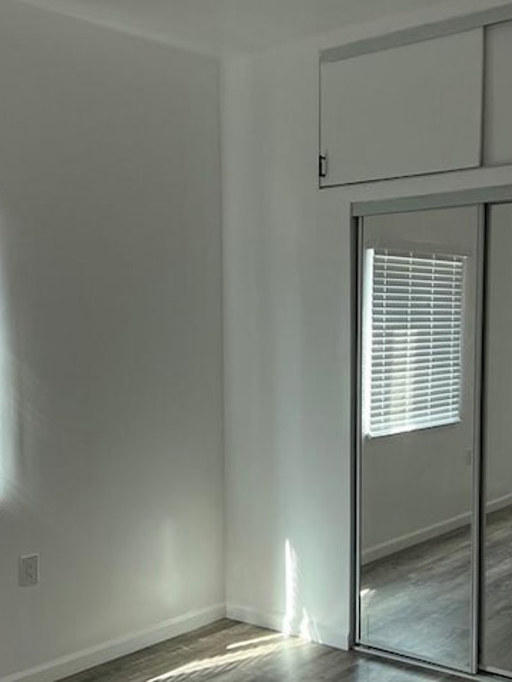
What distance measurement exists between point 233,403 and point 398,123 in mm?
1586

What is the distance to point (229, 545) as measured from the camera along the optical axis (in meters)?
4.55

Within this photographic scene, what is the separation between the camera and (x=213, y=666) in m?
3.92

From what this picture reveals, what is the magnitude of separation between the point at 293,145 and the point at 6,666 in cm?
259

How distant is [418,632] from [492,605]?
1.30 ft

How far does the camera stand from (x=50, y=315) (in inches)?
149

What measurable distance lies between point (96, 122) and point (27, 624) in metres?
2.14

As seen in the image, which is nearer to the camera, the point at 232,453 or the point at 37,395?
the point at 37,395

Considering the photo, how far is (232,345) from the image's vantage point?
4.51 metres

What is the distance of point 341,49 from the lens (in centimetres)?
399

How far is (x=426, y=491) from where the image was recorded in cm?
388

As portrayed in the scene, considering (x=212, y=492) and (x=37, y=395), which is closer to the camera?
(x=37, y=395)

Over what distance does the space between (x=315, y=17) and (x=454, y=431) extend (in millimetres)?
1843

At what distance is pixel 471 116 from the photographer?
3.58 m

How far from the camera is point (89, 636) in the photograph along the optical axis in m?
3.94

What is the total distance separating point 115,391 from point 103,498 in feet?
1.57

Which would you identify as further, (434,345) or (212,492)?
(212,492)

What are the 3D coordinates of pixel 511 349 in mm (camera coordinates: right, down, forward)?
(1039, 36, 3597)

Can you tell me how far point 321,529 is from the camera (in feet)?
13.7

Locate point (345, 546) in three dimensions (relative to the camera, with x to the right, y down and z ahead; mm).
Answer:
(412, 950, 4065)

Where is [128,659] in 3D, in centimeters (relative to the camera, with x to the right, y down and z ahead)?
(-58, 145, 403)
